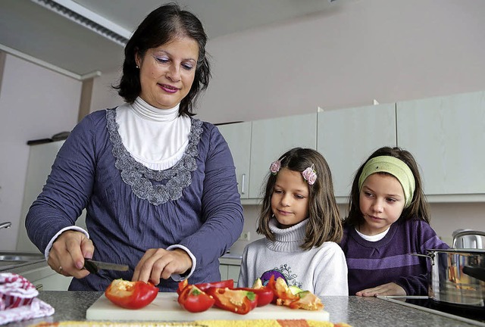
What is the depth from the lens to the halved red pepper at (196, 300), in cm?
58.2
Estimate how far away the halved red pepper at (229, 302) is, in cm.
60.7
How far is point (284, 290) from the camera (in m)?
0.673
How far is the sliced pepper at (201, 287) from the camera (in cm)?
66.8
